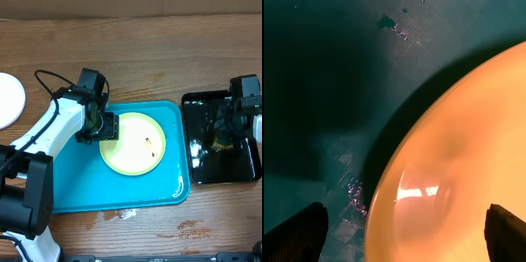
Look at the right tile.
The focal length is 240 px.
Measured in 3D, the distance from the surface at (x=465, y=161) to the surface at (x=425, y=249) is 5.6 cm.
The image puts the surface at (x=488, y=198) at a depth of 12.7 cm.
Along the camera's viewing axis, the surface at (x=465, y=161) is 11.6 cm out.
Comparing the surface at (x=425, y=249) and the surface at (x=516, y=14), the more distant object is the surface at (x=425, y=249).
Between the surface at (x=456, y=51) and the surface at (x=443, y=217), the lens is nearest to the surface at (x=456, y=51).
Between the surface at (x=443, y=217) and the surface at (x=297, y=103), the distance is 9.1 cm.
From the surface at (x=456, y=51) to the surface at (x=516, y=14) it is 3.0 cm.
The image puts the surface at (x=297, y=103) at a depth of 9.9 cm.
